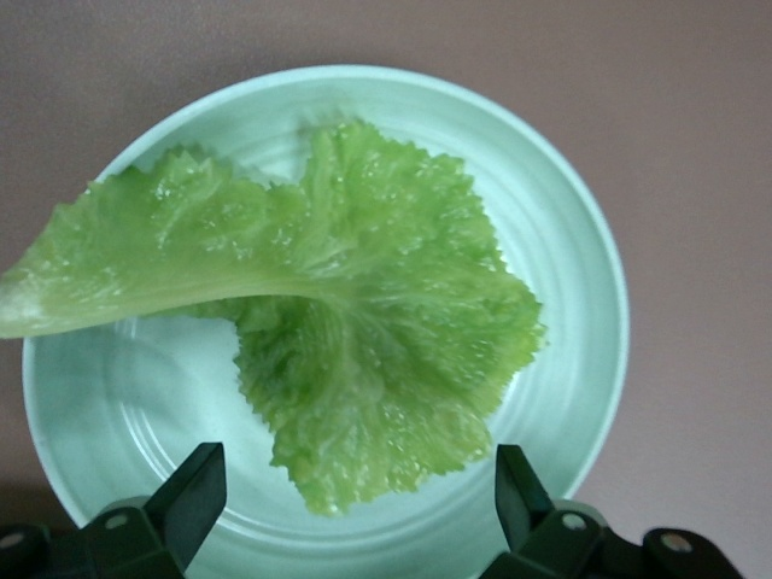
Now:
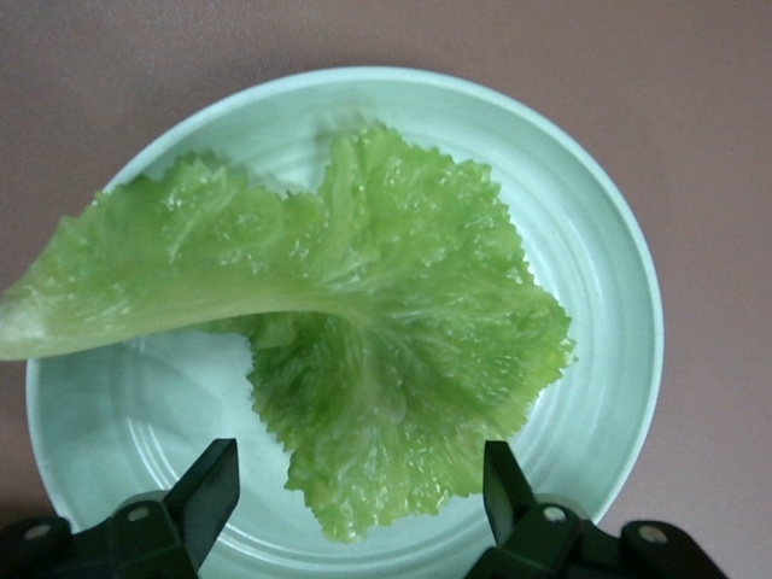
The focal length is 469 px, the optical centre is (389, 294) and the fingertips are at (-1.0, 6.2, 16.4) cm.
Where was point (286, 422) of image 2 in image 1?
[271, 404]
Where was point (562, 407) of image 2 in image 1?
[536, 389]
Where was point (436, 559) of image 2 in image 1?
[415, 536]
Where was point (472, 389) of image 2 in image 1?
[449, 372]
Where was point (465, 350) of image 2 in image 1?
[441, 334]
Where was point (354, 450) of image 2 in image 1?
[335, 427]
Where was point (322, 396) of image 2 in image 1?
[305, 378]
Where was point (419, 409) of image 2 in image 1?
[397, 390]
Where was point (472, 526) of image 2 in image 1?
[451, 505]
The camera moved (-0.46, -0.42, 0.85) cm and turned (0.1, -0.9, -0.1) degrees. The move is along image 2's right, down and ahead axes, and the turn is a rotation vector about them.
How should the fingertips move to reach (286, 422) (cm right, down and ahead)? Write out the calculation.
In image 1: (271, 404)
Lens distortion: small
Corrected for the turn = (271, 404) rotated by (-0.1, 0.9, 0.1) degrees = (279, 404)
Parallax in y = 404 − 422 = -18 px
Pixels from centre = 404 − 294 = 110 px
Depth = (focal length × move down − pixels from centre × move ahead) ÷ parallax = (469 × (-0.42) − 110 × 0.85) ÷ (-18) = (-196.98 − 93.5) ÷ (-18) = -290.48 ÷ (-18) = 16.1 cm
Right of the camera = (x − centre x) × depth ÷ focal length = (286 − 389) × 16.1 ÷ 469 = -3.5 cm
Down from the camera = (y − centre y) × depth ÷ focal length = (422 − 294) × 16.1 ÷ 469 = 4.4 cm
Offset = (right, down, depth) − fingertips = (-3.5, 4.4, 16.1) − (-1.0, 6.2, 16.4) = (-2.5, -1.8, -0.3) cm
Between the fingers? no
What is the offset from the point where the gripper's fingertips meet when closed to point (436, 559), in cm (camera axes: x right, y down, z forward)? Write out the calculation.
In image 1: (415, 536)
Lens distortion: small
Corrected for the turn = (415, 536) rotated by (-0.1, 0.9, 0.1) degrees = (422, 537)
Parallax in y = 537 − 559 = -22 px
Pixels from centre = 537 − 294 = 243 px
Depth = (focal length × move down − pixels from centre × move ahead) ÷ parallax = (469 × (-0.42) − 243 × 0.85) ÷ (-22) = (-196.98 − 206.55) ÷ (-22) = -403.53 ÷ (-22) = 18.3 cm
Right of the camera = (x − centre x) × depth ÷ focal length = (436 − 389) × 18.3 ÷ 469 = 1.8 cm
Down from the camera = (y − centre y) × depth ÷ focal length = (559 − 294) × 18.3 ÷ 469 = 10.3 cm
Offset = (right, down, depth) − fingertips = (1.8, 10.3, 18.3) − (-1.0, 6.2, 16.4) = (2.8, 4.1, 1.9) cm
Between the fingers? no
